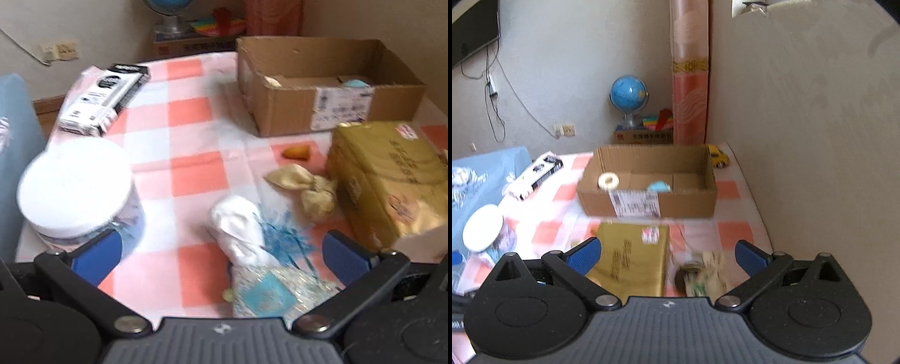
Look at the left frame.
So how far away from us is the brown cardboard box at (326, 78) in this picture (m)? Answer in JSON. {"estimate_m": 0.443}
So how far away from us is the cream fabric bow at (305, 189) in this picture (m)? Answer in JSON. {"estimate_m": 0.287}
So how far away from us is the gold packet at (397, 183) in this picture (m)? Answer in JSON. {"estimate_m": 0.224}
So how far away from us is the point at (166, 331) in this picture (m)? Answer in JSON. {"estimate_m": 0.060}
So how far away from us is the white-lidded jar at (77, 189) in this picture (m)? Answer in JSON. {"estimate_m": 0.218}
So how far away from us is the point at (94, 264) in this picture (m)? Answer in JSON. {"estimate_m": 0.114}
